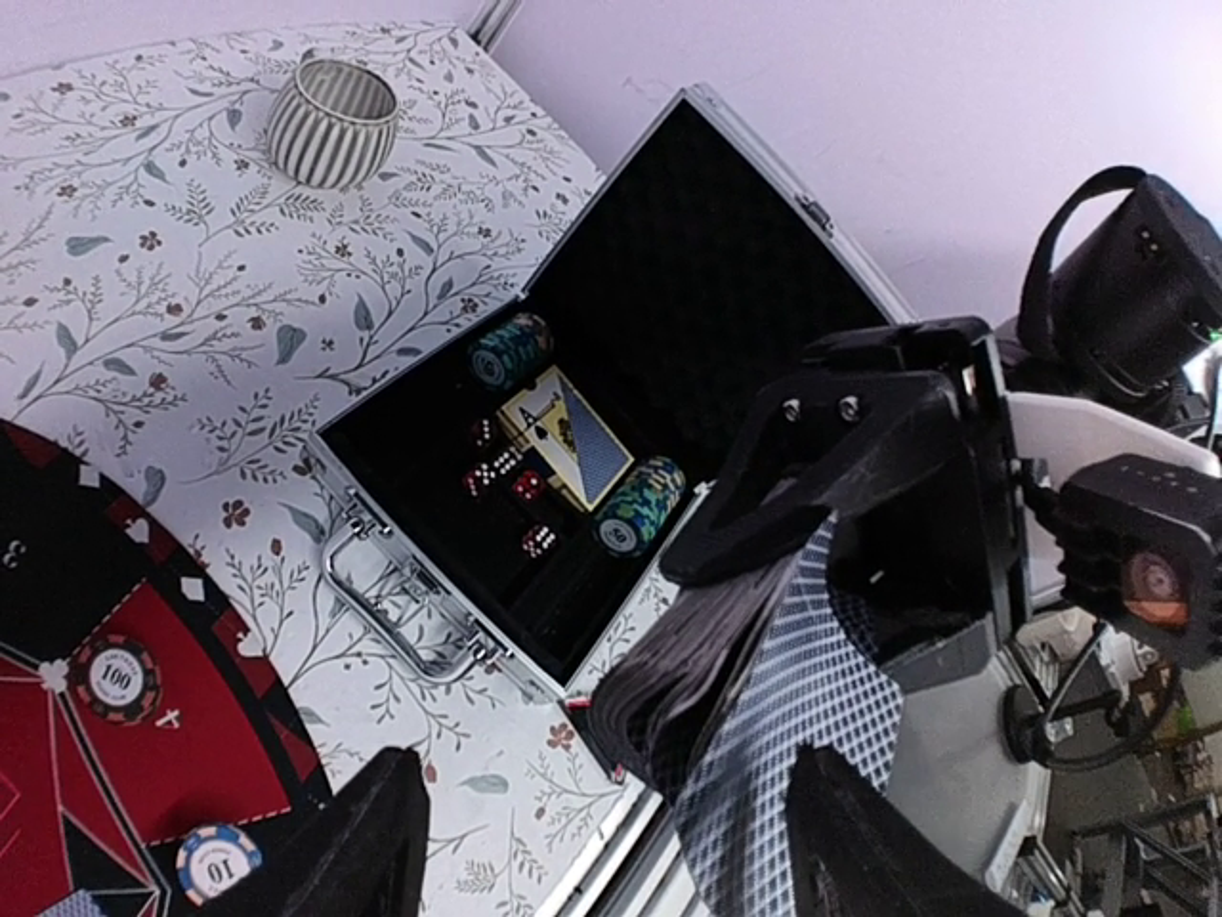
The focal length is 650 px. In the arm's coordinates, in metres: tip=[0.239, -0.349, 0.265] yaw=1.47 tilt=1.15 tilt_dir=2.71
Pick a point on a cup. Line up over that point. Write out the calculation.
Cup: at (333, 125)
Going straight down, the gripper lands at: (304, 794)
Gap right in the image ≈ -0.104 m, ignoring height (the point only appears right of the landing spot because of the viewpoint)
Gap up in the image ≈ 0.397 m
Image right, in the arm's axes = (cos(yaw), sin(yaw)) = (cos(1.47), sin(1.47)) = (0.101, 0.995)
Image up, in the arm's axes = (-sin(yaw), cos(yaw)) = (-0.995, 0.101)
Move = gap right · image right + gap up · image up = -0.104 · (0.101, 0.995) + 0.397 · (-0.995, 0.101) = (-0.406, -0.063) m
Goal = tip + move = (0.239, -0.349) + (-0.406, -0.063) = (-0.167, -0.412) m
Length of the move = √((-0.406)² + (-0.063)²) = 0.411 m
Already lined up (within 0.02 m)? 0.411 ≥ 0.02, so no
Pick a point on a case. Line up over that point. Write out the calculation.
Case: at (701, 268)
Going straight down, the gripper lands at: (304, 794)
Gap right in the image ≈ 0.136 m
Gap up in the image ≈ 0.302 m
Image right, in the arm's axes = (cos(yaw), sin(yaw)) = (cos(1.47), sin(1.47)) = (0.101, 0.995)
Image up, in the arm's axes = (-sin(yaw), cos(yaw)) = (-0.995, 0.101)
Move = gap right · image right + gap up · image up = 0.136 · (0.101, 0.995) + 0.302 · (-0.995, 0.101) = (-0.287, 0.166) m
Goal = tip + move = (0.239, -0.349) + (-0.287, 0.166) = (-0.048, -0.183) m
Length of the move = √((-0.287)² + 0.166²) = 0.332 m
Already lined up (within 0.02 m)? 0.332 ≥ 0.02, so no
